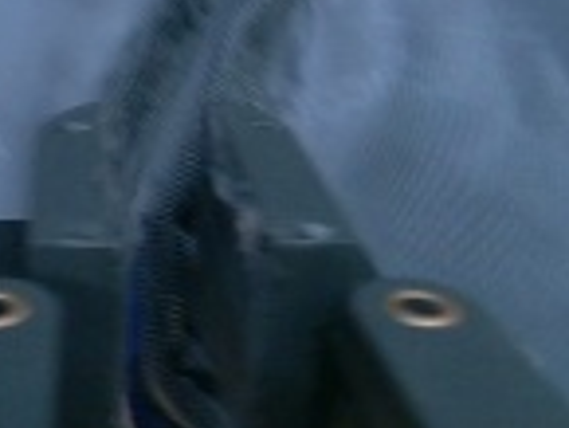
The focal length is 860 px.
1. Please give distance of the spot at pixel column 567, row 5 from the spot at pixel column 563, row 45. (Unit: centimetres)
1.0 centimetres
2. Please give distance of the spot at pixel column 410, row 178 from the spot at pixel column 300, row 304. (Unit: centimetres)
6.7 centimetres
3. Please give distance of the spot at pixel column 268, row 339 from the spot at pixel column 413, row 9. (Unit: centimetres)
9.8 centimetres
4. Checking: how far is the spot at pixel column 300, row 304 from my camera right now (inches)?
3.2 inches
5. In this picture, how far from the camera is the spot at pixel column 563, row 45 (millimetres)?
170 millimetres
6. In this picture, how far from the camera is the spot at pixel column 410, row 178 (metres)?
0.144 metres
